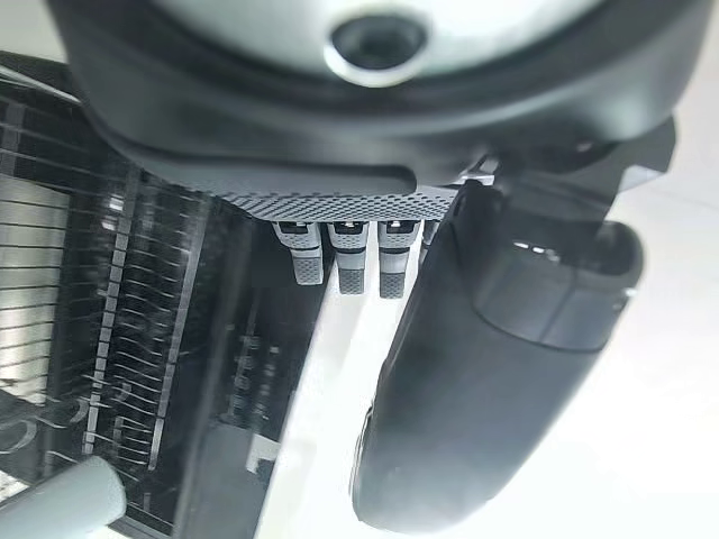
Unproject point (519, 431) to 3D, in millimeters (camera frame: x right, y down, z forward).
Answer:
(30, 31, 71)

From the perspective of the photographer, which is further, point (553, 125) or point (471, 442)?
point (471, 442)

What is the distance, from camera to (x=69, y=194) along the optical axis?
0.417 meters

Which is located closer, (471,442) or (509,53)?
(509,53)

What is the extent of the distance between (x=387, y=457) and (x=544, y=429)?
3.7cm

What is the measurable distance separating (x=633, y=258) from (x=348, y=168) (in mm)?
51

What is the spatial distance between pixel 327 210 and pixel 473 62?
0.211ft

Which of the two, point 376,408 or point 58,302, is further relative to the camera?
point 58,302

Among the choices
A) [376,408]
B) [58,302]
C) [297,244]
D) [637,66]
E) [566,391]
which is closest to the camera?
[637,66]

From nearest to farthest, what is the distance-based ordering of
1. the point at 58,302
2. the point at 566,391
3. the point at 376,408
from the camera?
1. the point at 566,391
2. the point at 376,408
3. the point at 58,302

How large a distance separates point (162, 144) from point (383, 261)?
0.439 ft

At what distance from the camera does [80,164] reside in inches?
16.05

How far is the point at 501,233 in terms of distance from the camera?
0.190 feet

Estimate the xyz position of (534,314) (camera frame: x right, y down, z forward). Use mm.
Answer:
(28, 6, 60)

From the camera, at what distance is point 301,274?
17.4 centimetres

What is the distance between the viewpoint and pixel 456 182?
0.070 meters

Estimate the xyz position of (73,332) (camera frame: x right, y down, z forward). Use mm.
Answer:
(-395, 64, 442)

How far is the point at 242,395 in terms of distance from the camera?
0.395 meters

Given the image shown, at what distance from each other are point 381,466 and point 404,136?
76mm

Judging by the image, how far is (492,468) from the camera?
76 millimetres

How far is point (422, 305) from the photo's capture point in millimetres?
72

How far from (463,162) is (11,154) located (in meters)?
0.587

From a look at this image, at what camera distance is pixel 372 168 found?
2.43 inches
